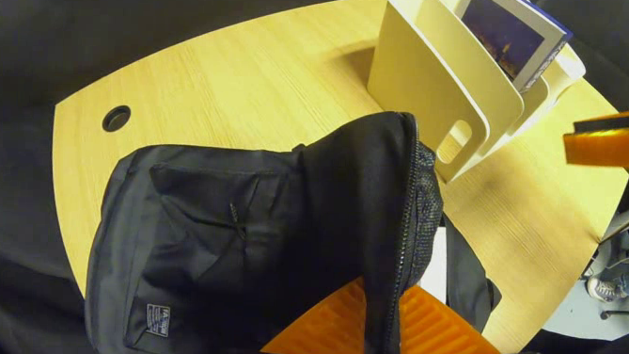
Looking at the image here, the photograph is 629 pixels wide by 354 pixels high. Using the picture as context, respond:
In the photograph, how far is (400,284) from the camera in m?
0.108

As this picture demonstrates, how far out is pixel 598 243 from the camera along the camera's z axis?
0.347m

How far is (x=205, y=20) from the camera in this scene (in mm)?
497

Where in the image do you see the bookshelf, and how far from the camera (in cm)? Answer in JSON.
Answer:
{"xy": [426, 74], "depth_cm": 32.6}

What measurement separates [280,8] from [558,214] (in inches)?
28.20

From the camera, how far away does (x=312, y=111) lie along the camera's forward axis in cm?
45.0

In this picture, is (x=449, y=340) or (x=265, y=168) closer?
(x=449, y=340)

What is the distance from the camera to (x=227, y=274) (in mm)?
289

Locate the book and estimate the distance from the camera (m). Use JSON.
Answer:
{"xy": [507, 32], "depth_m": 0.294}

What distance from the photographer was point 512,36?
28.9cm

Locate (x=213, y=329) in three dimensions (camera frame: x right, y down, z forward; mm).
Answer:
(-109, 171, 257)

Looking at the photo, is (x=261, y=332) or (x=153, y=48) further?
(x=153, y=48)

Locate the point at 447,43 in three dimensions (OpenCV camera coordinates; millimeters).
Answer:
(181, -217, 359)

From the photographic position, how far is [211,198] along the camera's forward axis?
0.315 m

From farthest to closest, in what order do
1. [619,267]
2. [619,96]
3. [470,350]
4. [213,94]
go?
1. [619,267]
2. [619,96]
3. [213,94]
4. [470,350]

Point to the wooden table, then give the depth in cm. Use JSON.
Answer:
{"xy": [228, 85], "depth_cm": 47.4}

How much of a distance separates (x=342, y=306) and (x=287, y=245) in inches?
7.92

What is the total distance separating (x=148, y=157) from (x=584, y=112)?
2.910 ft

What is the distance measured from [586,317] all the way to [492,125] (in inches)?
62.22

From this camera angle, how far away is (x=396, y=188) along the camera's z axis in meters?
0.122

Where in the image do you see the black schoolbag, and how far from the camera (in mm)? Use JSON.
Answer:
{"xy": [200, 233], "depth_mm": 304}
